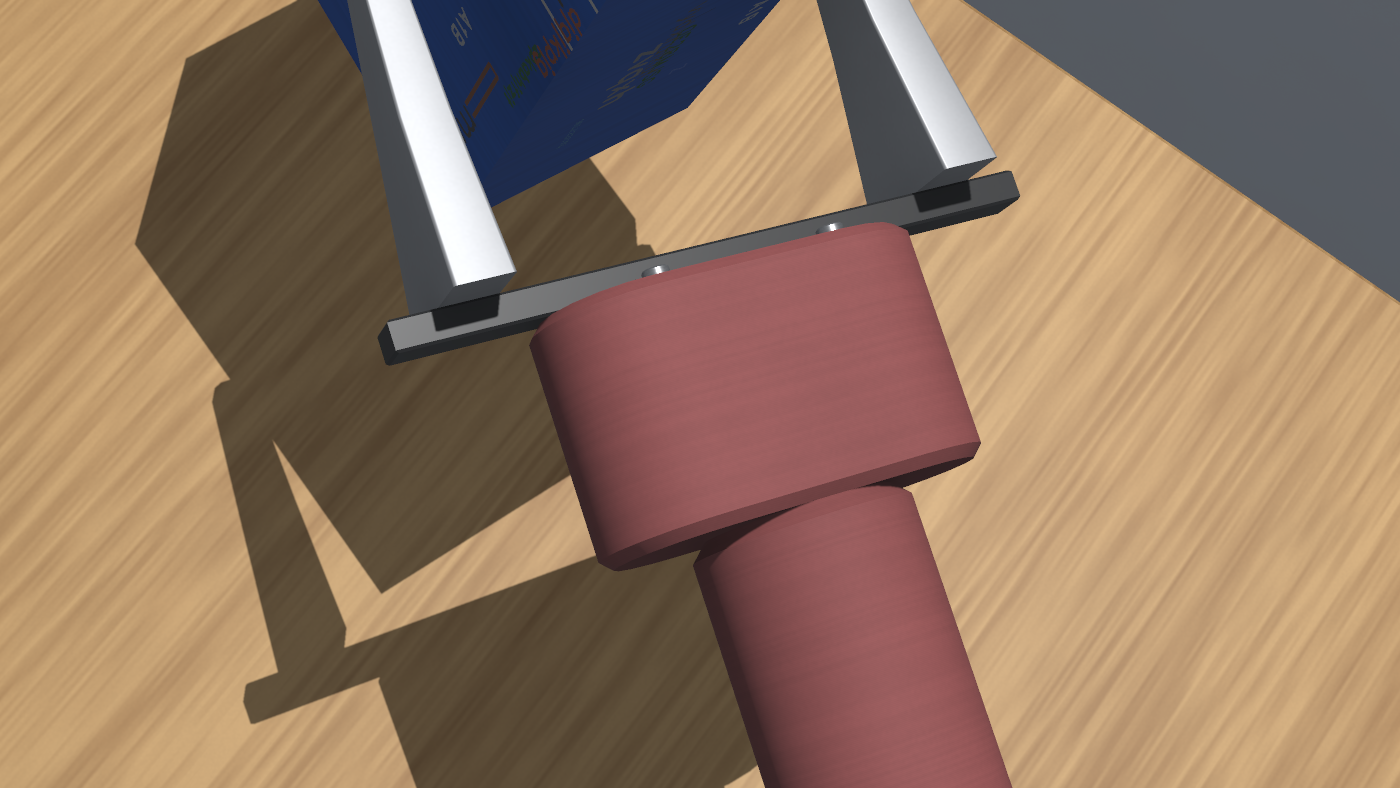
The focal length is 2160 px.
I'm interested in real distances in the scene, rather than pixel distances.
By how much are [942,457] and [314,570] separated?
174 mm

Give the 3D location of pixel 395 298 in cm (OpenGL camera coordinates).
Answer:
(-7.2, 2.3, -51.2)

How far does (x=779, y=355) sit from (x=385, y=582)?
155mm

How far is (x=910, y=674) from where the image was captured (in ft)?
1.184

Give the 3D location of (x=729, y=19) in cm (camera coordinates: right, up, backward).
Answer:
(0.6, 7.3, -42.3)

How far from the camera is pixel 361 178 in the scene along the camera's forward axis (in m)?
0.521

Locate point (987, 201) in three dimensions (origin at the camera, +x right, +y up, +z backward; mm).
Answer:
(54, 36, -405)

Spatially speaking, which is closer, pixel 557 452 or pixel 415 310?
pixel 415 310

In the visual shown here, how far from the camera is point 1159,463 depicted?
519mm

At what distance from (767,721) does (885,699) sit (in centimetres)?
2.1

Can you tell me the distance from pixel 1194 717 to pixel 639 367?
0.202 m

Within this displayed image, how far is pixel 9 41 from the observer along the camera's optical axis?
20.57 inches

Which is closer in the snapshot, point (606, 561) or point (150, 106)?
point (606, 561)

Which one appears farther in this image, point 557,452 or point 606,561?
point 557,452

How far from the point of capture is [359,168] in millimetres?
522

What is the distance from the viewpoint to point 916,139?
397 millimetres

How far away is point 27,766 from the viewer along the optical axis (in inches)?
18.40

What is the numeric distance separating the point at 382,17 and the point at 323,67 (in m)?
0.162

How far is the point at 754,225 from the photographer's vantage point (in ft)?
1.733

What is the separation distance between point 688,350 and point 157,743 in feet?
0.590

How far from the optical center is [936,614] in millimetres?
369
